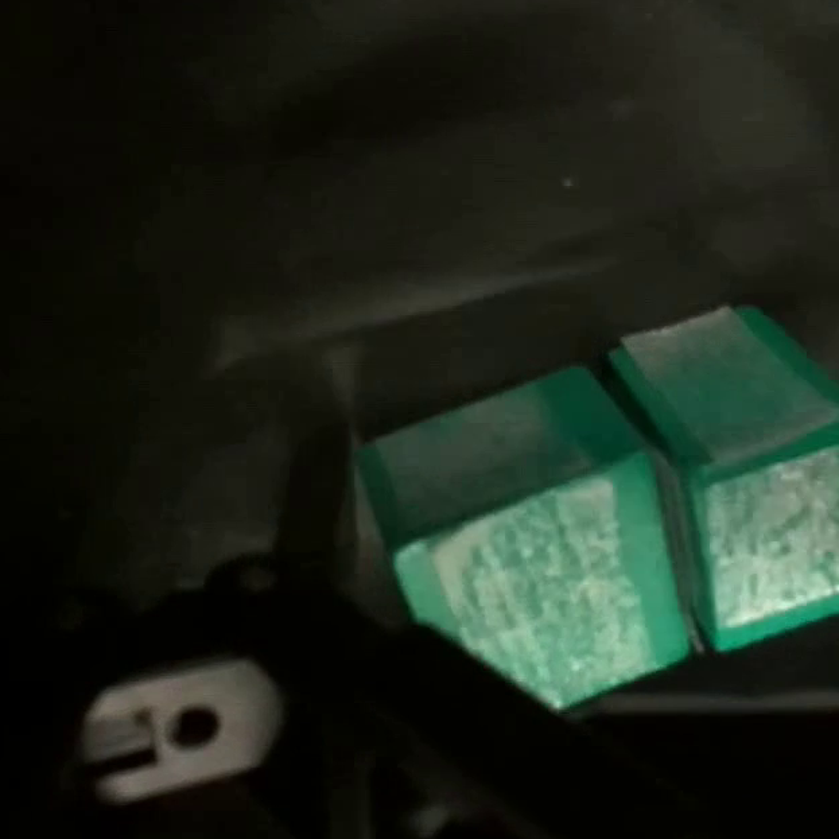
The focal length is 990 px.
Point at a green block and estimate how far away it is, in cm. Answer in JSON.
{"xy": [512, 485], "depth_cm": 14.4}
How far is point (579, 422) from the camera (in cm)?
15.2
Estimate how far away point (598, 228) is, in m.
0.16
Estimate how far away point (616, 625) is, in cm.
15.2
